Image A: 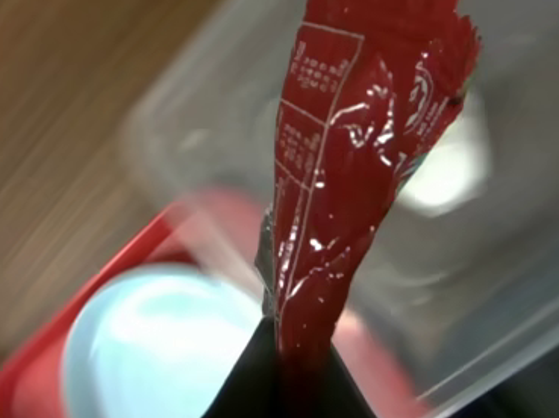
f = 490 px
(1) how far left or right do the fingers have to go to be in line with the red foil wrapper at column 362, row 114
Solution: right by 12 mm
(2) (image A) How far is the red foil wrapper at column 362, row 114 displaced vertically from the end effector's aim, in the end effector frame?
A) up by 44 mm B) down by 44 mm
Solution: A)
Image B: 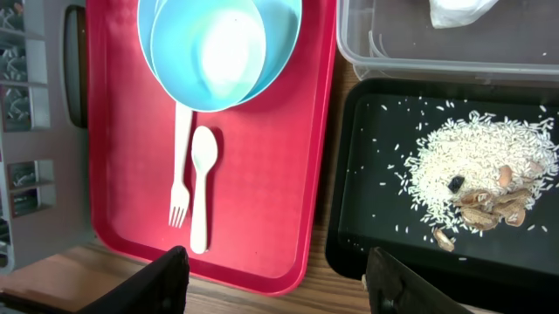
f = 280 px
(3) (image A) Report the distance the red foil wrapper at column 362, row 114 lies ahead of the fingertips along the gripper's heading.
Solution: 5 mm
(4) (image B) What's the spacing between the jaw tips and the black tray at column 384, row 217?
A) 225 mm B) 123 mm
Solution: A)
